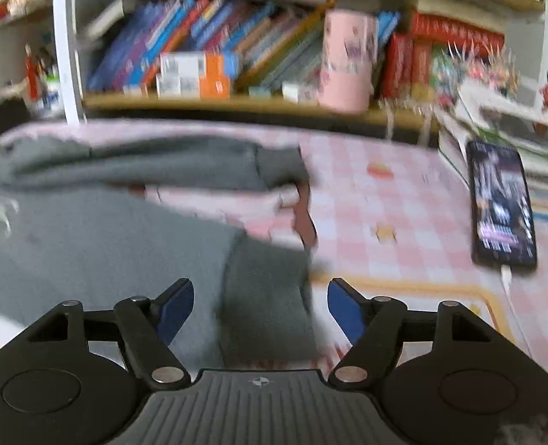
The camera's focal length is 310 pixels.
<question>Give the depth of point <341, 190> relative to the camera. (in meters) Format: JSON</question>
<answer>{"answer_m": 0.335}</answer>
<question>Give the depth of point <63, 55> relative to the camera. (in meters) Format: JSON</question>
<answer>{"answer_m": 0.450}</answer>
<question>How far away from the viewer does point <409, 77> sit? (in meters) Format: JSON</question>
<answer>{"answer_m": 0.524}</answer>
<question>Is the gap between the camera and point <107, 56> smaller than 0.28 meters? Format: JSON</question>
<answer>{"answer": false}</answer>
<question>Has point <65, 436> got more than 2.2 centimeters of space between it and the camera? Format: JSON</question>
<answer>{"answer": true}</answer>
